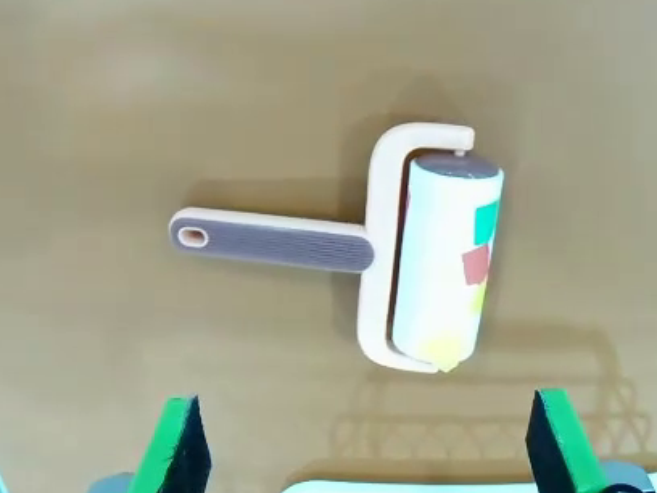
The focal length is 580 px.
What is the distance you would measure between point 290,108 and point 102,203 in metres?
0.125

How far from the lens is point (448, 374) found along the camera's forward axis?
1.146 feet

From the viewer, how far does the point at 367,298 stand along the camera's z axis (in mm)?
316

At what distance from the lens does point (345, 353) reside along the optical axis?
34.9cm

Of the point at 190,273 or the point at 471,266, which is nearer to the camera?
the point at 471,266

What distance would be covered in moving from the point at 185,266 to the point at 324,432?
0.142 metres

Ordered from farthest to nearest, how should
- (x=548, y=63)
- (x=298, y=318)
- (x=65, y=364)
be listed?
(x=65, y=364) → (x=298, y=318) → (x=548, y=63)

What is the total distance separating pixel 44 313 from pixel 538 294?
315mm

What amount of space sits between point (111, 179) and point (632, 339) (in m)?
0.329

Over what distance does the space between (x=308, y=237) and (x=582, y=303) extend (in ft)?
0.547

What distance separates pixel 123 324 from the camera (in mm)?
355

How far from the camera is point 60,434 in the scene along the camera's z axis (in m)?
0.399

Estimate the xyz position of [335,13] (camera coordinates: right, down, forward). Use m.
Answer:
(0.003, -0.116, 0.276)

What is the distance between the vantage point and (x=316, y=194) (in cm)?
31.3

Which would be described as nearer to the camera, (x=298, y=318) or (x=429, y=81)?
(x=429, y=81)

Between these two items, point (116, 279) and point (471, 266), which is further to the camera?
point (116, 279)

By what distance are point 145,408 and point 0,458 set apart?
0.171 meters

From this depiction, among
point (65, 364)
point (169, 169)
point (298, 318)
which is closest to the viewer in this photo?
point (169, 169)

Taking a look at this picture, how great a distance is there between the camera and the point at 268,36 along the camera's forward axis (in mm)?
283

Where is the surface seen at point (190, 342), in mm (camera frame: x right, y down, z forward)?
(-86, 60, 355)

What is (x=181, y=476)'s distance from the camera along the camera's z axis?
12.0 cm

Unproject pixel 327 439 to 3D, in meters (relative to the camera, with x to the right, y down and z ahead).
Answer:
(-0.001, 0.128, 0.376)

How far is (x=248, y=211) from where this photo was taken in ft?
1.046
